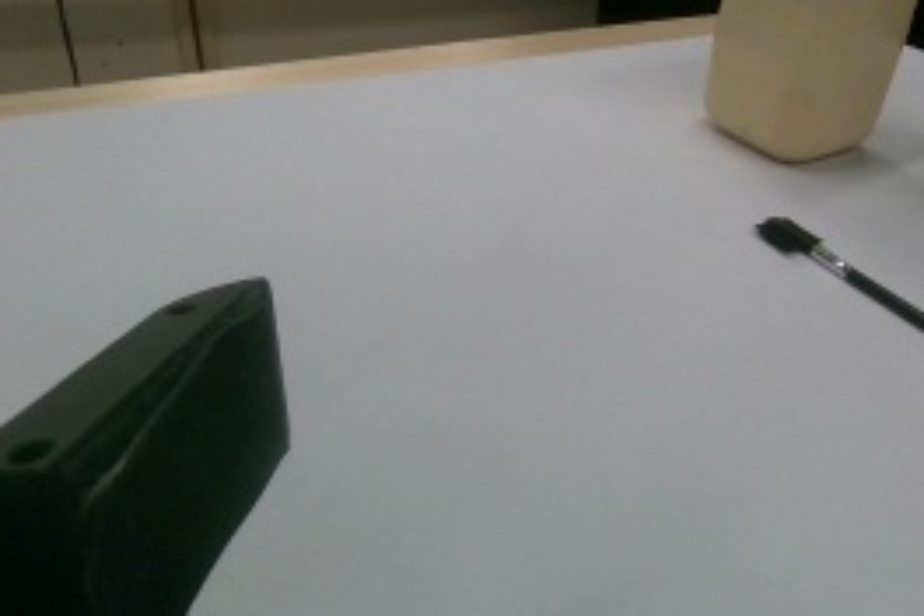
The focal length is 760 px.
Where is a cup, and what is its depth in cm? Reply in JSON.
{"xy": [813, 47], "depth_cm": 38.5}
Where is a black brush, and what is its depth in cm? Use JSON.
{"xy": [873, 292], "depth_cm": 31.8}
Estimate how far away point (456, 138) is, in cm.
41.1
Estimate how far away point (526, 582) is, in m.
0.19
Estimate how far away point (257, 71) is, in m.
0.52
